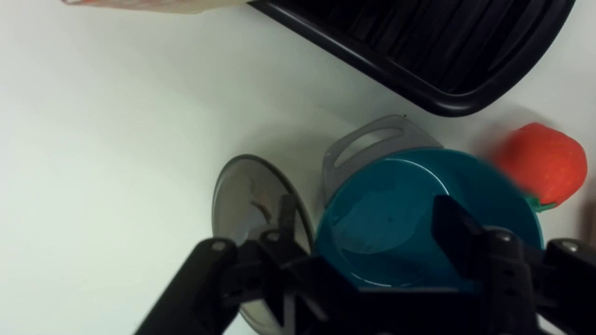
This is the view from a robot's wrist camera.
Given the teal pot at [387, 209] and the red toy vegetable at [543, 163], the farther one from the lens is the teal pot.
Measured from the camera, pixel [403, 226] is 243 mm away.
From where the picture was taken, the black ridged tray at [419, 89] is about 209 mm away.
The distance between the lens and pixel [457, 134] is 241 mm.
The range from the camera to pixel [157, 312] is 86 mm.
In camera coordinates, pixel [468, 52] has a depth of 232 mm.
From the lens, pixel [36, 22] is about 239 mm away.
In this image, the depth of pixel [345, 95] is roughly 241 mm.
